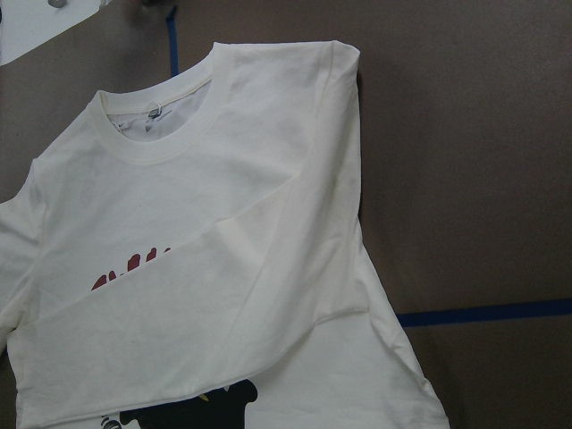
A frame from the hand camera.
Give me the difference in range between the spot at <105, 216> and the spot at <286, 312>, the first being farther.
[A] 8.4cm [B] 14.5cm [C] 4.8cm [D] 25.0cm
B
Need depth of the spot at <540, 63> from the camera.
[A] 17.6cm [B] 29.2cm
B
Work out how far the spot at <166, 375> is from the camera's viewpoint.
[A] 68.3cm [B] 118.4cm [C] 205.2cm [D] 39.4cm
D
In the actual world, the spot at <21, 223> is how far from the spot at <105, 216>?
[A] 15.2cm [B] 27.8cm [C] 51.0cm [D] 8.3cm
A
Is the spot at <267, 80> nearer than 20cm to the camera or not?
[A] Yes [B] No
B
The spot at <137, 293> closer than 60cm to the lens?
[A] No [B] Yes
B
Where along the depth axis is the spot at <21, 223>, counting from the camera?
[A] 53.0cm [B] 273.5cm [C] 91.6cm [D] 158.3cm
A
